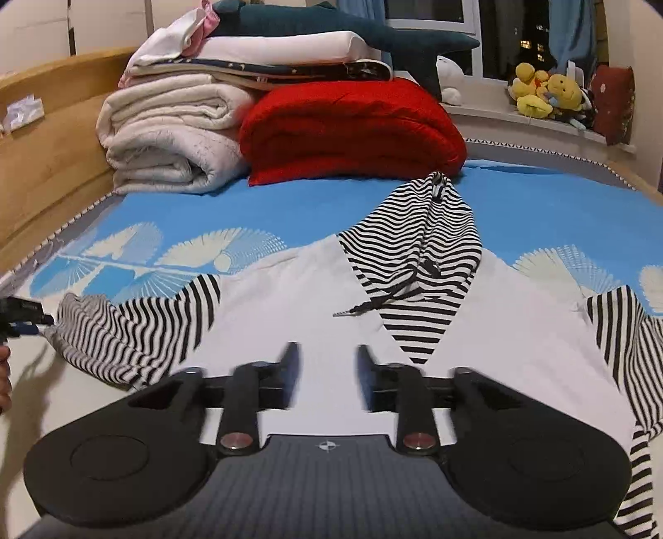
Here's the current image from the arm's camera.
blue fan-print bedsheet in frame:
yes
